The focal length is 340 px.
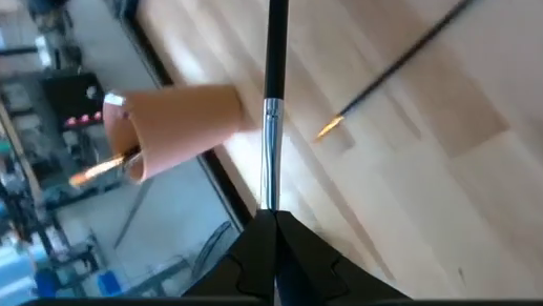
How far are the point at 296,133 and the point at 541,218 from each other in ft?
0.610

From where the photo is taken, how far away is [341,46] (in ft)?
0.851

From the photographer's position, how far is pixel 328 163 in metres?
0.303

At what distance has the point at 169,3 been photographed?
1.366 ft

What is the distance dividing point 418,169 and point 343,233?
0.329ft

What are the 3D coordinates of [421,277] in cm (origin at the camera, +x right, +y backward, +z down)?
(11.6, -26.6, 9.6)

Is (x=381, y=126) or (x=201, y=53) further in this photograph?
(x=201, y=53)

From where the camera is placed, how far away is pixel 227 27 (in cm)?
34.9

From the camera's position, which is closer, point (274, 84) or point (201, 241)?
point (274, 84)

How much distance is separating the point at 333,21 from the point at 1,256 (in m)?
4.170

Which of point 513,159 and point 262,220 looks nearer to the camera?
point 262,220

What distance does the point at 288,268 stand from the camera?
8.1cm

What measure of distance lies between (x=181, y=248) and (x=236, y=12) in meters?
2.924

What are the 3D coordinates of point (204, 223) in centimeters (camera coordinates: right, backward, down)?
(-50.7, -251.2, 52.9)

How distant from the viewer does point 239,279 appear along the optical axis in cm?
6.1

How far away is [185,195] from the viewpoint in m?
2.630

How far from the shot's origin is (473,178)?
0.218 metres
